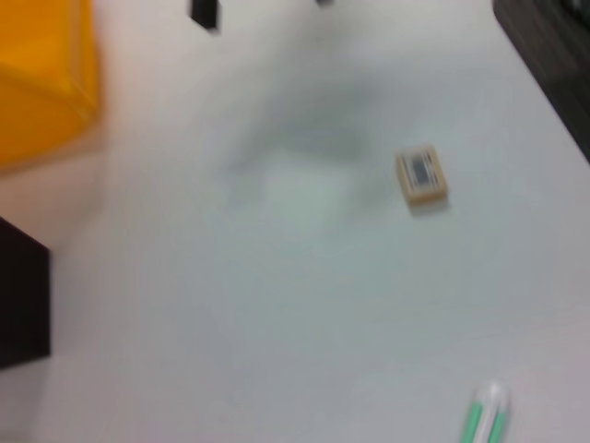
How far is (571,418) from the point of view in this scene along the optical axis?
0.270 metres

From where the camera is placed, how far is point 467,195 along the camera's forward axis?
13.01 inches

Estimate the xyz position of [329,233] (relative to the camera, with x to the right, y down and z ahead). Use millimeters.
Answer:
(24, 6, 335)

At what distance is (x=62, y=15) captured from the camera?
1.261 feet

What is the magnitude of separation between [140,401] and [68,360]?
5.5cm

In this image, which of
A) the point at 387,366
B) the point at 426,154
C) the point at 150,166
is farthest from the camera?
the point at 150,166

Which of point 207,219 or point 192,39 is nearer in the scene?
point 207,219

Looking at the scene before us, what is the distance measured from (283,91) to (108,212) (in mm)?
145

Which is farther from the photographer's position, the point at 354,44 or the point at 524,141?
the point at 354,44

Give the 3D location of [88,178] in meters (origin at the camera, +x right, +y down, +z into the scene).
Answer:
(-0.140, -0.032, 0.394)

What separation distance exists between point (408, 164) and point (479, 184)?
0.141 feet

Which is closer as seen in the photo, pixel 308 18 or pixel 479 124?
pixel 479 124

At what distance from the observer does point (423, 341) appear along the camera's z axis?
11.74 inches

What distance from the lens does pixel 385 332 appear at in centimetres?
30.4

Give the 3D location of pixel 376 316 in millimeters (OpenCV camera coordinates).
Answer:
(48, 51, 309)

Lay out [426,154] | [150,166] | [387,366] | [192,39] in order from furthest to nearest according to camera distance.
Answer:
[192,39]
[150,166]
[426,154]
[387,366]

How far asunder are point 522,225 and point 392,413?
127 millimetres

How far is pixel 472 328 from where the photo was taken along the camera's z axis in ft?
0.973

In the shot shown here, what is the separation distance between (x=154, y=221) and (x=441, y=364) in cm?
19.6

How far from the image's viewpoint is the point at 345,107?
0.376 m

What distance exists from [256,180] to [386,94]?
0.340 ft

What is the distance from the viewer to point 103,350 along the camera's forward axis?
13.09 inches

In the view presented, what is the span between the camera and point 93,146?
407 millimetres
